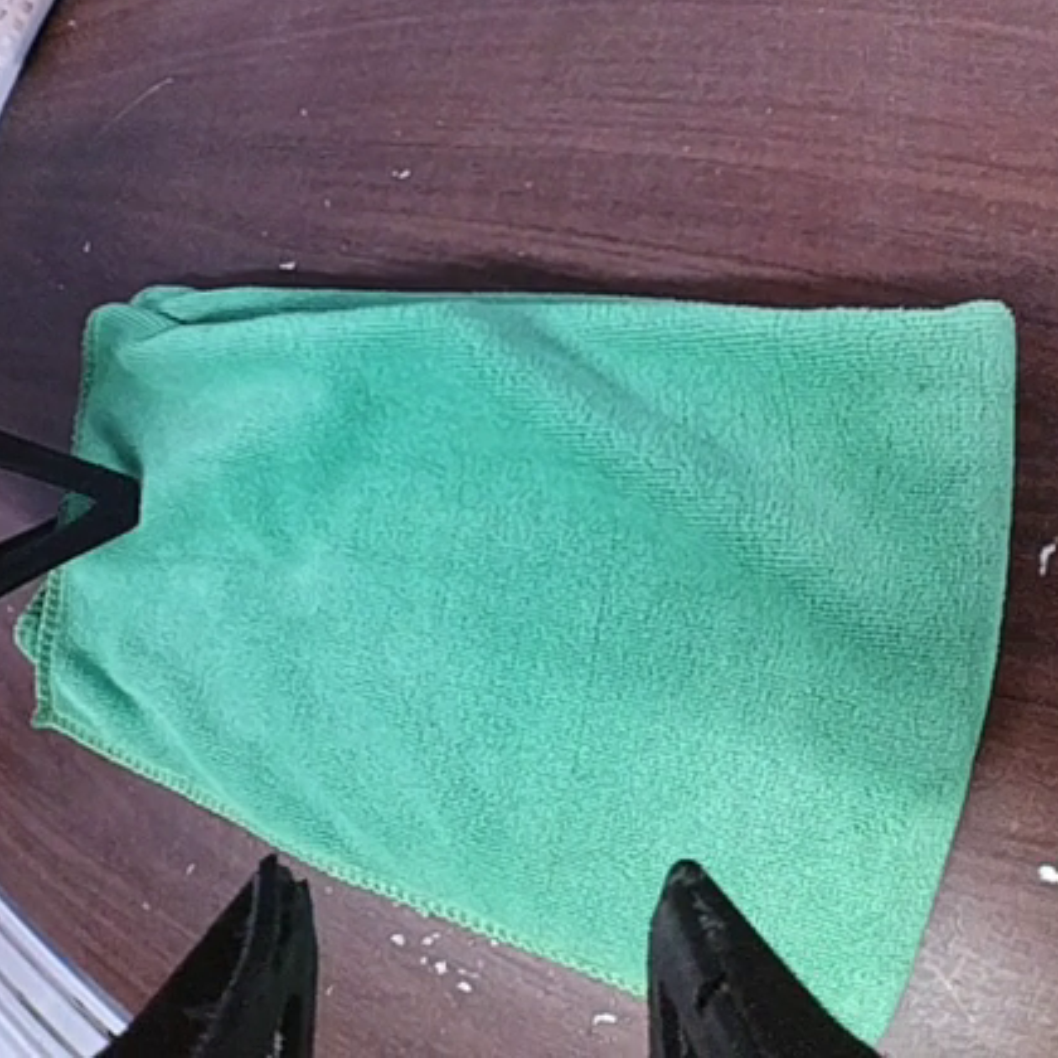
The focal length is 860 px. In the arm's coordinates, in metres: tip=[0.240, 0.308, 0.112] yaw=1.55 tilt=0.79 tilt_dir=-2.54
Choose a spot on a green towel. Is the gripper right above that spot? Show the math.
Green towel: pixel (515, 603)
Going straight down, the gripper lands at: (691, 778)
Error right in the picture ≈ -0.040 m
Error up in the picture ≈ 0.039 m
Picture right, in the arm's axes = (cos(yaw), sin(yaw)) = (cos(1.55), sin(1.55)) = (0.021, 1.000)
Picture up, in the arm's axes = (-sin(yaw), cos(yaw)) = (-1.000, 0.021)
Move = error right × picture right + error up × picture up = -0.040 × (0.021, 1.000) + 0.039 × (-1.000, 0.021) = (-0.040, -0.039) m
New position = tip + move = (0.240, 0.308) + (-0.040, -0.039) = (0.200, 0.269) m
Length of the move = √((-0.040)² + (-0.039)²) = 0.056 m
Lined up (within 0.02 m)? 0.056 ≥ 0.02, so no
